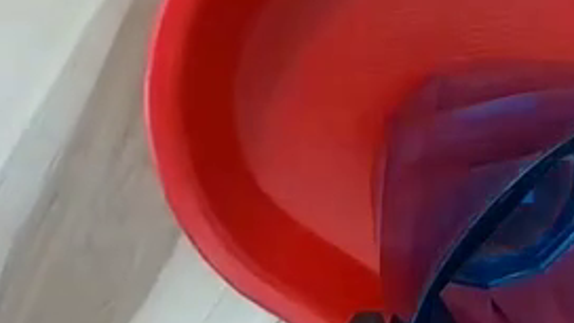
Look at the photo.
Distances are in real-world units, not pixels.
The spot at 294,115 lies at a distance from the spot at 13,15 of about 8.3 centimeters.
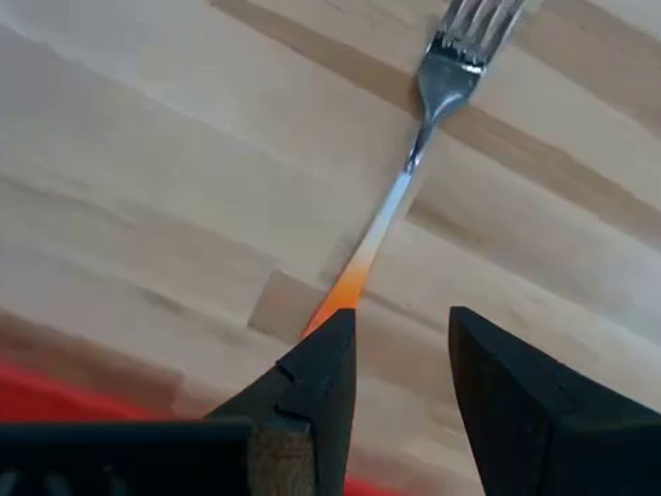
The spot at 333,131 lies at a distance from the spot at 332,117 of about 0.6 centimeters.
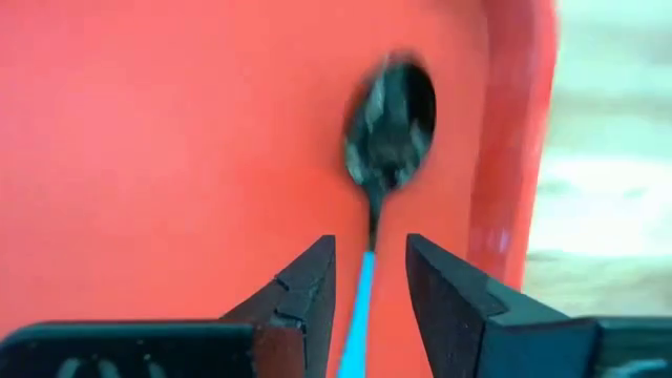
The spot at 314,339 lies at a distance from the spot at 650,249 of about 22.1 centimeters.
